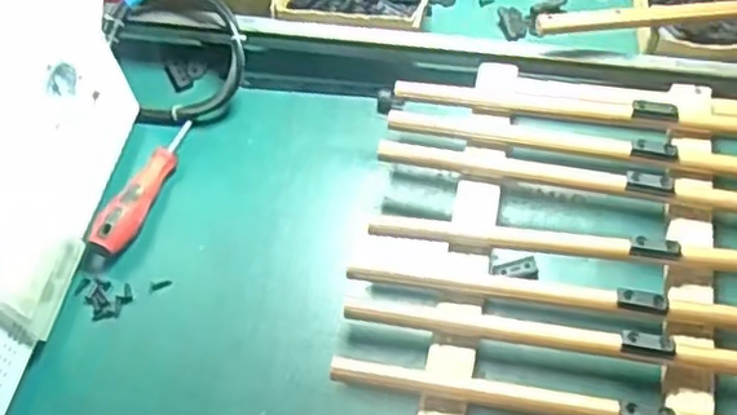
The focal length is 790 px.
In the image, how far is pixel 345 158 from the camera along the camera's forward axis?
709 millimetres

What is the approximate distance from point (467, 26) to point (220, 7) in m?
0.235

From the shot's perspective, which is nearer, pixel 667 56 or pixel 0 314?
pixel 0 314

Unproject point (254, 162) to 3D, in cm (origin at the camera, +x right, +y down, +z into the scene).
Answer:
(-10.2, -4.1, 71.6)

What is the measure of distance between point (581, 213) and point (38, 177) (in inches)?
16.70

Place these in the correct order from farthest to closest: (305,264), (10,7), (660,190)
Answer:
(305,264)
(660,190)
(10,7)

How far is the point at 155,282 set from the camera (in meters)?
0.663

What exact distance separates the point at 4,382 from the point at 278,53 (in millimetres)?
348

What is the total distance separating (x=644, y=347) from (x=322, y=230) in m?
0.279

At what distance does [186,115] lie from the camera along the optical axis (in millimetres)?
726

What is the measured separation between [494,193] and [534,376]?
5.63 inches

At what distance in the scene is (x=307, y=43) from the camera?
720 millimetres

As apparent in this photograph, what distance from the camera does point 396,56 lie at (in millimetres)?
717

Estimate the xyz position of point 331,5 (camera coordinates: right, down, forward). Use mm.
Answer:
(-36, -197, 773)

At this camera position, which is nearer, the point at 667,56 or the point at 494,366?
the point at 494,366

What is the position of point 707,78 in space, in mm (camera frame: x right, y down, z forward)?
(295, -112, 675)

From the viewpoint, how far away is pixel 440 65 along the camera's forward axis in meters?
0.702

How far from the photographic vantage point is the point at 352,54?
72.0cm

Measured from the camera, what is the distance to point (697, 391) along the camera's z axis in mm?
538

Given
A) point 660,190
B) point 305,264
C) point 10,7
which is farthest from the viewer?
point 305,264

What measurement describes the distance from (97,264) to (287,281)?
161mm

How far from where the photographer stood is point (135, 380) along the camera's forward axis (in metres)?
0.623

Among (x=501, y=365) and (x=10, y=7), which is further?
(x=501, y=365)
